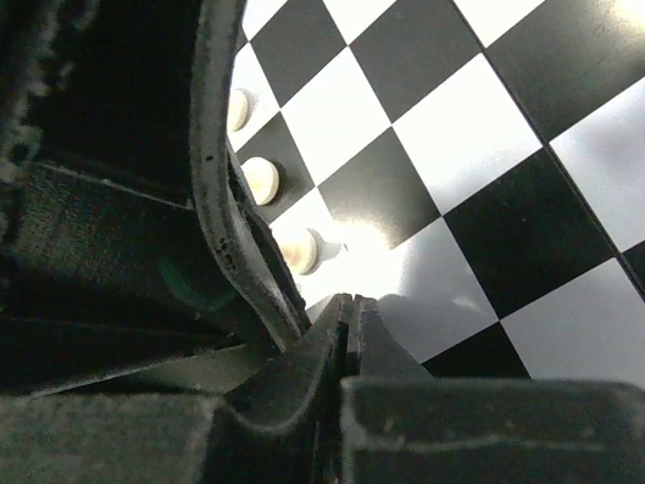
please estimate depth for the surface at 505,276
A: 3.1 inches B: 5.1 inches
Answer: B
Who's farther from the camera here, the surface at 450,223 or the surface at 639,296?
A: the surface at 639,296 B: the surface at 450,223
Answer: B
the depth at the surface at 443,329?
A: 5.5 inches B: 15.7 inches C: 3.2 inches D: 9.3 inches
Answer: A
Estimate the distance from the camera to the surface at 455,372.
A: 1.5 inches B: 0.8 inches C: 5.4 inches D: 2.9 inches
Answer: C
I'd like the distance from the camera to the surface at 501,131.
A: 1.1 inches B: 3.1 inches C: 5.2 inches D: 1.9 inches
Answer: C
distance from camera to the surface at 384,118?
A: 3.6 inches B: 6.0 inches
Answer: B
